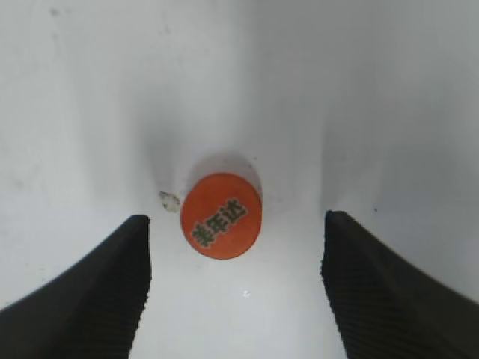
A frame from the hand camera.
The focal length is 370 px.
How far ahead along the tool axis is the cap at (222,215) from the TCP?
0.7 cm
